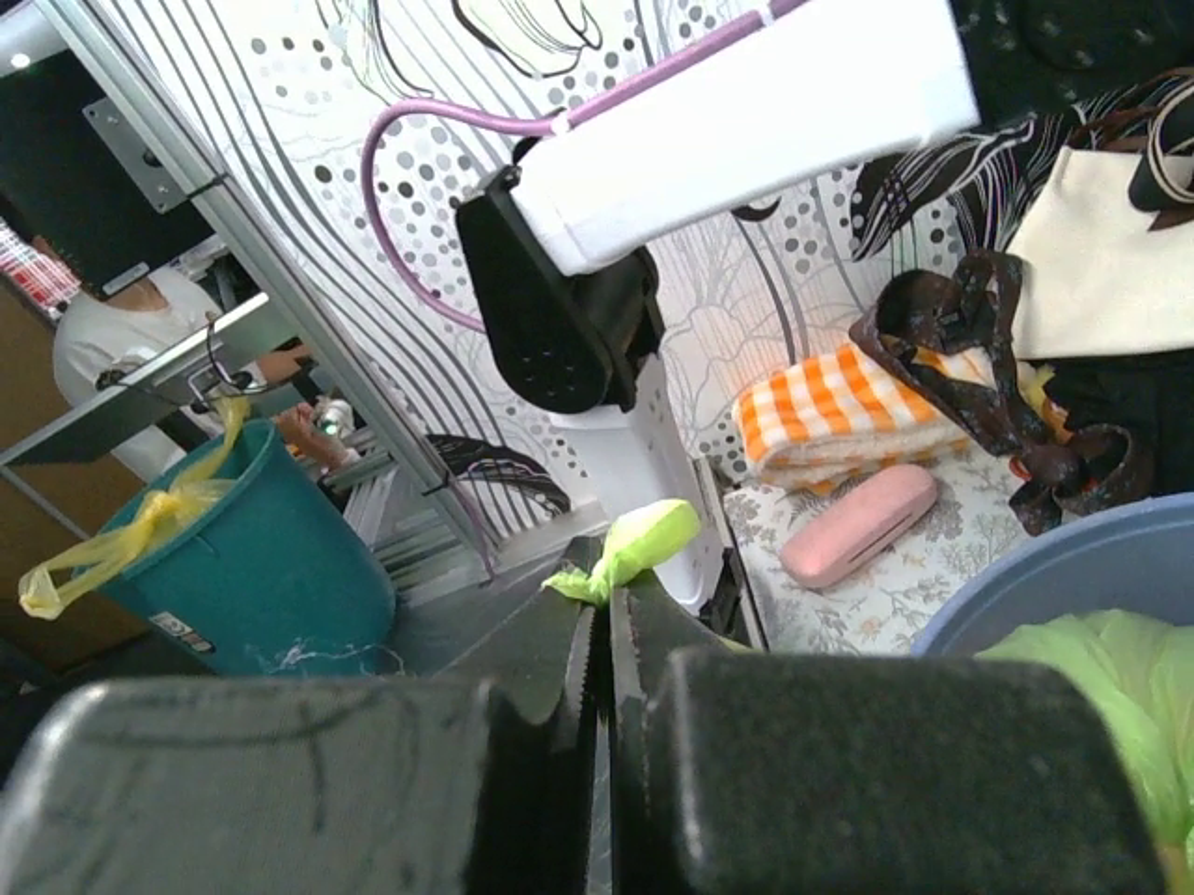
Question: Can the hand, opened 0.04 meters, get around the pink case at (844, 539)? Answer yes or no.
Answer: No.

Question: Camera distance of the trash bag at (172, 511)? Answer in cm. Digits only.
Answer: 75.3

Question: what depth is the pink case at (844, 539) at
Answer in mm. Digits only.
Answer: 668

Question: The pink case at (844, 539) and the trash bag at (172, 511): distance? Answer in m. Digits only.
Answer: 0.679

